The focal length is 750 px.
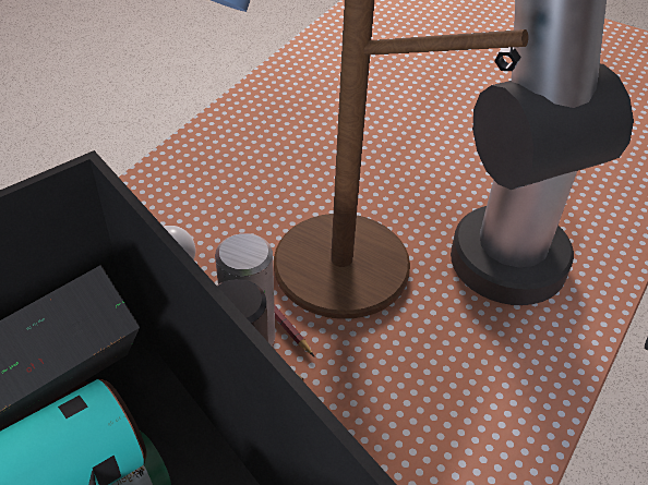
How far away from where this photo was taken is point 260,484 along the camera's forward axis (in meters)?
0.67

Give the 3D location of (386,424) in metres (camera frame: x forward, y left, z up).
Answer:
(0.719, -0.060, -0.173)

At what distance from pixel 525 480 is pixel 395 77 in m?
0.64

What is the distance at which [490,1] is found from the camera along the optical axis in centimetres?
128.5

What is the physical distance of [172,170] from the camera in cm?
96.3

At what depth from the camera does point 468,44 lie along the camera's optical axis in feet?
1.91

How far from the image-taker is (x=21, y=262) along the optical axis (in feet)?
2.15

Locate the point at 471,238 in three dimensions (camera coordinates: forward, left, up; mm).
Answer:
(845, -165, 5)

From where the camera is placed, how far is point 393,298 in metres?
0.81

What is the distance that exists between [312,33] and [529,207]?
583mm

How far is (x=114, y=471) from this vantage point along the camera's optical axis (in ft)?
1.77

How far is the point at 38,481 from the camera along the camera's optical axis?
507mm

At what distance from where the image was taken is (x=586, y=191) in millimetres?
957

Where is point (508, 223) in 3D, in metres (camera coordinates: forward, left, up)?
(0.780, -0.190, 0.019)

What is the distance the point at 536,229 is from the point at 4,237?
0.51 m

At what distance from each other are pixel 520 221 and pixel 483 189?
0.19 m
